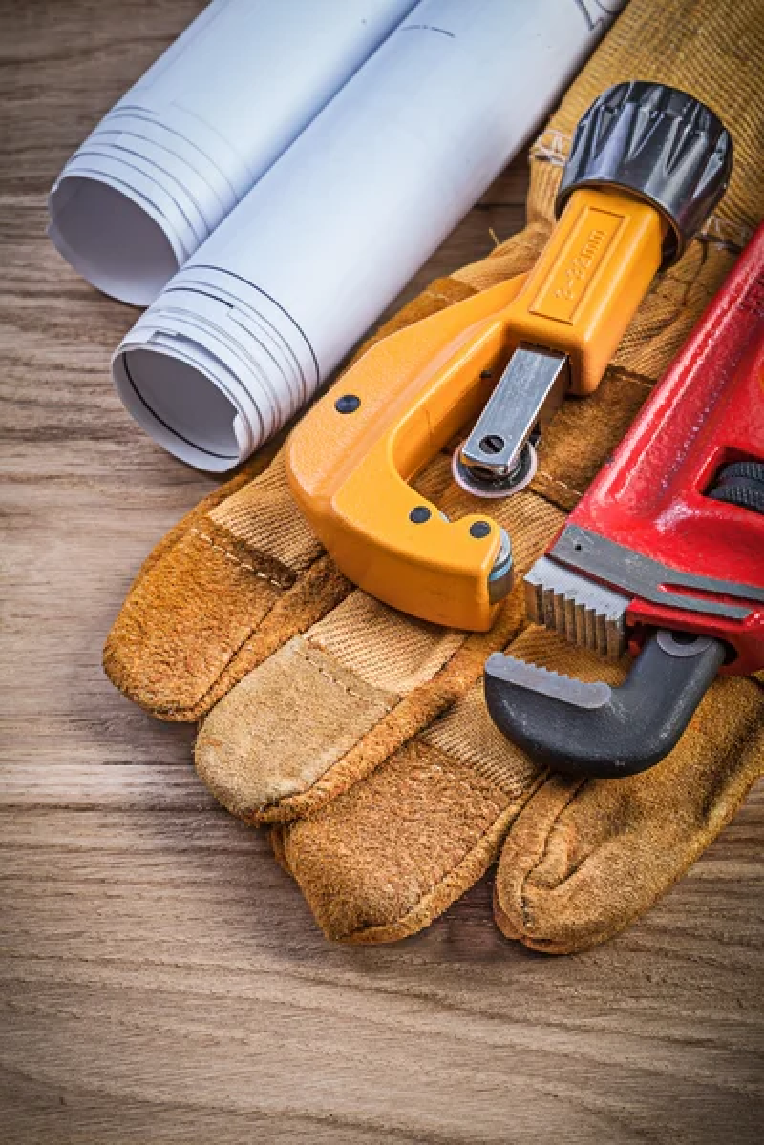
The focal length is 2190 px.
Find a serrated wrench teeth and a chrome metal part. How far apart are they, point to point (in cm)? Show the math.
Serrated wrench teeth: at (577, 607), depth ≈ 45.3 cm
Chrome metal part: at (514, 413), depth ≈ 47.9 cm
Difference across the image ≈ 4.4 cm
Depth difference = 47.9 - 45.3 = 2.6 cm
Distance = √(difference across the image² + depth difference²) = √(4.4² + 2.6²) = 5.1 cm
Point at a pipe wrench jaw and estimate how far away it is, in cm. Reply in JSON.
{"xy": [604, 708], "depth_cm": 43.8}
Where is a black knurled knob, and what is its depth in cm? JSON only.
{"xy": [654, 155], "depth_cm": 49.4}
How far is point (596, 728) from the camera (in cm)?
43.8
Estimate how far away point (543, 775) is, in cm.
45.5
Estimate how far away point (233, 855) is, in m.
0.47
